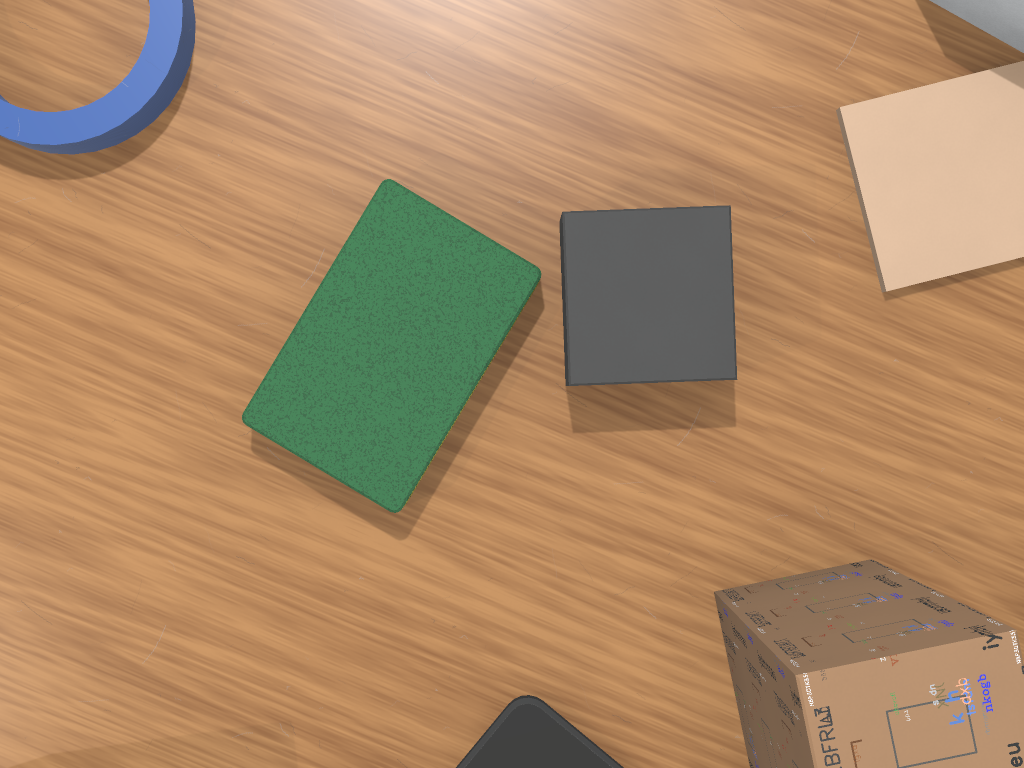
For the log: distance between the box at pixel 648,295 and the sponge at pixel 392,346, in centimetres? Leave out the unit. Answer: 10
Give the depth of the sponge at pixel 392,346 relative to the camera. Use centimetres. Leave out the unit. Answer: 58
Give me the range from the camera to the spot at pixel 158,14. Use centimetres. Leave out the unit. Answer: 58
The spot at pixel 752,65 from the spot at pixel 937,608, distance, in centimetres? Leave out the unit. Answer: 23
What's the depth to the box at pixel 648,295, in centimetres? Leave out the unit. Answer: 57
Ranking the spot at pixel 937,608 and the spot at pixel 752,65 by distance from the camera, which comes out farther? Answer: spot at pixel 752,65
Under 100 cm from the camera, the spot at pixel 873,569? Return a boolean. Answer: True
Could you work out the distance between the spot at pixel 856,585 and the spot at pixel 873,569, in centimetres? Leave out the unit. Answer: 3
